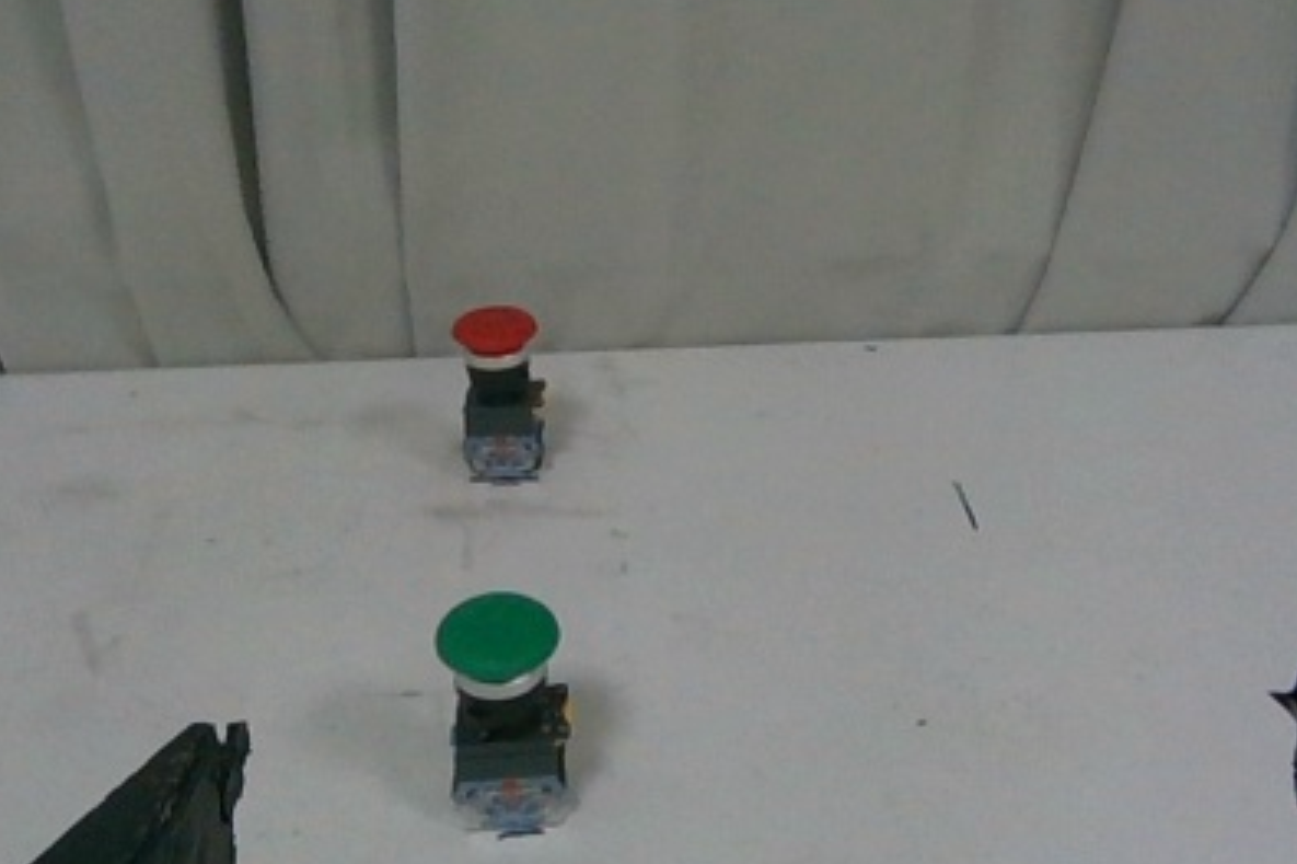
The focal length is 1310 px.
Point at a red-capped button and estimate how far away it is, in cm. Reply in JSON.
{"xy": [494, 330], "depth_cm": 58.5}
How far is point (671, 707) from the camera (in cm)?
48.4
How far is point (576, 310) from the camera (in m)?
0.702
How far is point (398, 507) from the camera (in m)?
0.602
